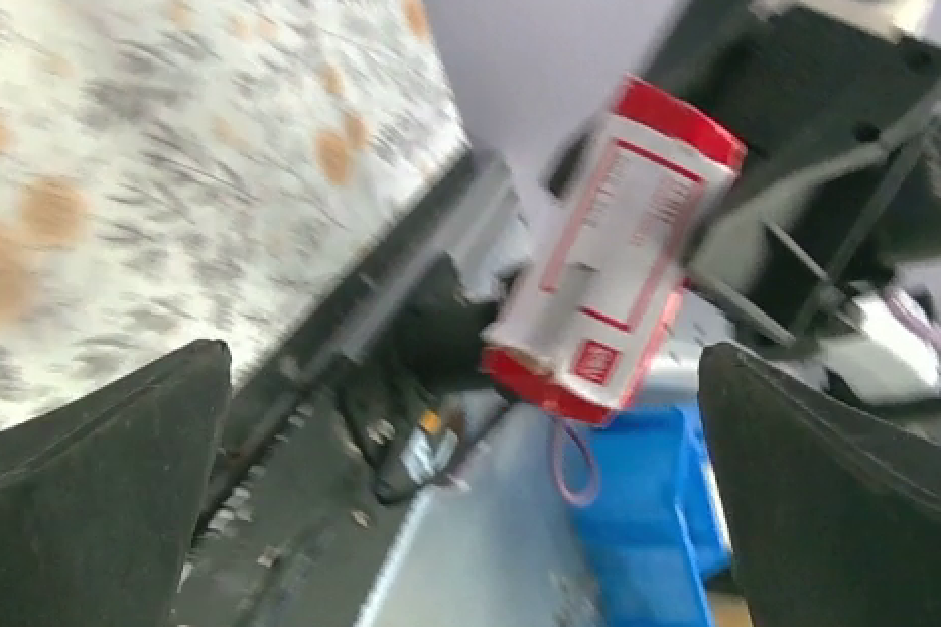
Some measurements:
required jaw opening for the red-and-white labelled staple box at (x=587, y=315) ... 3.4 centimetres
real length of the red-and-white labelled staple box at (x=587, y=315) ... 8.4 centimetres
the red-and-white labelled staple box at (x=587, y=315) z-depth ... 19.1 centimetres
